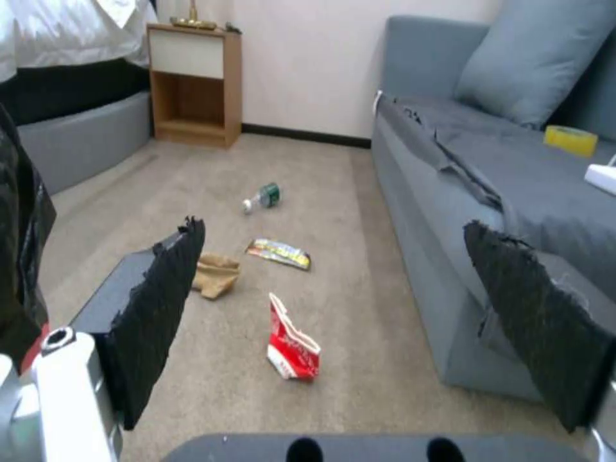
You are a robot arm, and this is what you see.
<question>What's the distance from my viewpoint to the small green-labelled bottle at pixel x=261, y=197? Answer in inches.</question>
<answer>Roughly 46.2 in.</answer>
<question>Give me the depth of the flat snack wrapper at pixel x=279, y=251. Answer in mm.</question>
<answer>Roughly 960 mm.</answer>
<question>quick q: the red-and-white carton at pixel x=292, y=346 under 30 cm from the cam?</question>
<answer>No.</answer>
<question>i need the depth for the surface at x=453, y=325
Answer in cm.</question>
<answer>Roughly 61.1 cm.</answer>
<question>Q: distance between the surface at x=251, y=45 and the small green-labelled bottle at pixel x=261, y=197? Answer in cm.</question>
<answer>Roughly 102.0 cm.</answer>
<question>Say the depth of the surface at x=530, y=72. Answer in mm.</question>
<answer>Roughly 1118 mm.</answer>
